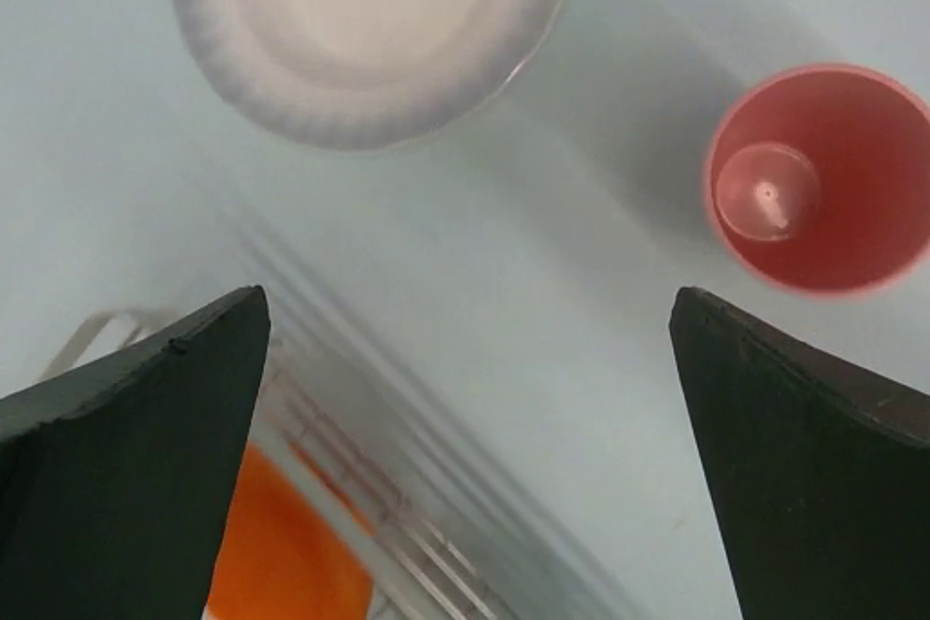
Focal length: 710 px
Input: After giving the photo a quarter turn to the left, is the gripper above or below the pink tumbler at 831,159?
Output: below
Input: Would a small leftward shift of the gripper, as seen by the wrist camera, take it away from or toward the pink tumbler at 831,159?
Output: away from
